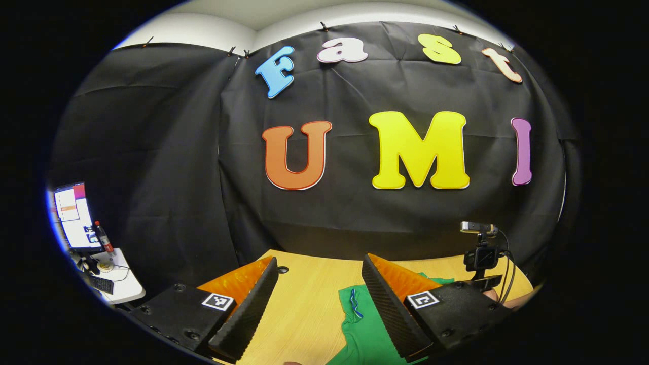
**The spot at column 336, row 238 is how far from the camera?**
57.2 centimeters

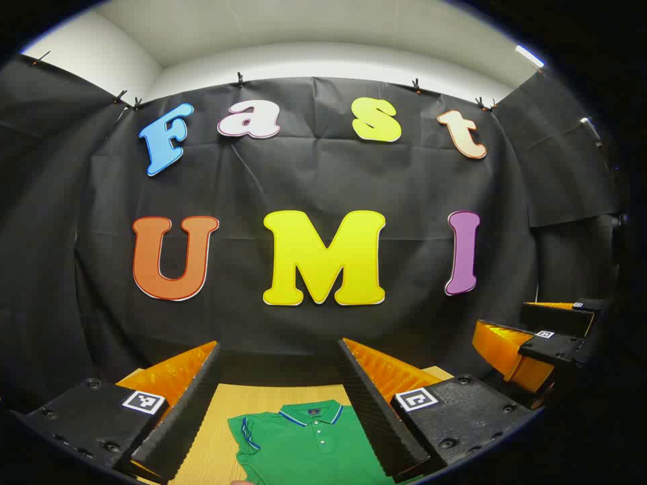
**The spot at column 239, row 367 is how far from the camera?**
49.9 centimeters

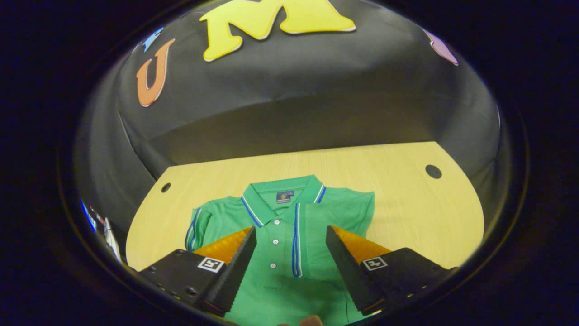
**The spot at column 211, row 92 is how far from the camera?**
26.4 centimeters

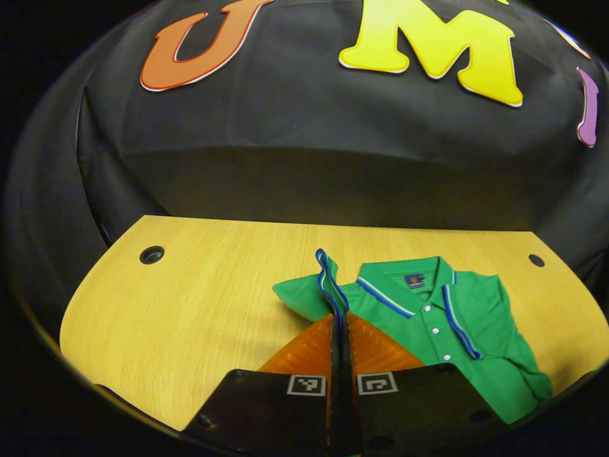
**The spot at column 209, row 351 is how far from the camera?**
19.2 centimeters

